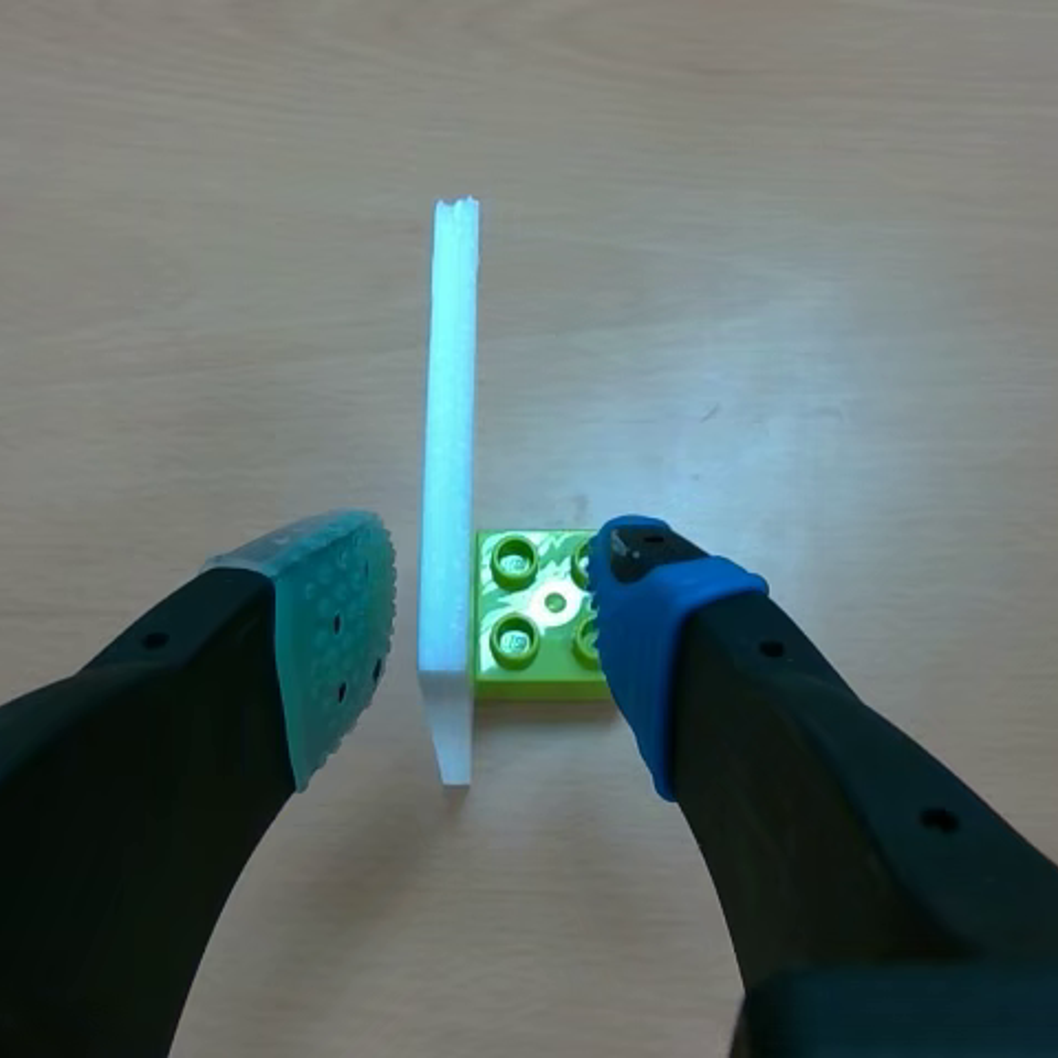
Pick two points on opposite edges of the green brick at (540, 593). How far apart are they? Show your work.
Actual size ≈ 3.4 cm
Edges: (540, 532), (540, 699)
Apparent size = 699 - 532 = 167 px
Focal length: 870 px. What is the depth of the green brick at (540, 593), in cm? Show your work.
Depth = focal length × actual size / apparent size = 870 × 3.4 / 167 = 17.7 cm
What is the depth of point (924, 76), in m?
0.260
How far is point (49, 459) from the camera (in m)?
0.200
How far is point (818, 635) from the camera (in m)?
0.193
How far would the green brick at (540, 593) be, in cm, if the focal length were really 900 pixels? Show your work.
Depth = focal length × actual size / apparent size = 900 × 3.4 / 167 = 18.3 cm
